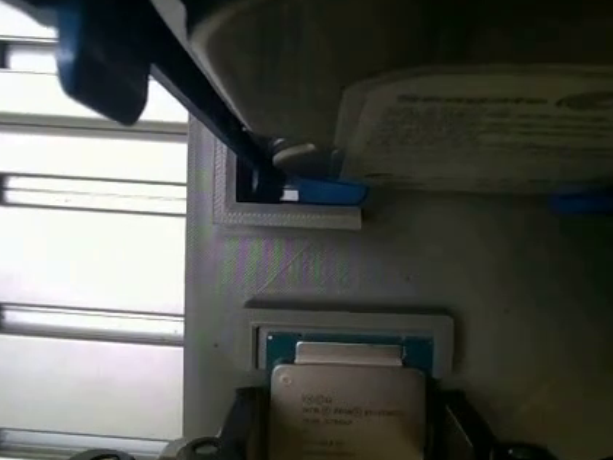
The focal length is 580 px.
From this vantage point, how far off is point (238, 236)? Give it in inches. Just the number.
6.5
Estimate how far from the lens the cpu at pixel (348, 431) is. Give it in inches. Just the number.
5.9
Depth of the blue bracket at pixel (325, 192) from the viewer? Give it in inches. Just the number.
6.2
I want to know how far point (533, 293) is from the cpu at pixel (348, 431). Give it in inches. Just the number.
2.6
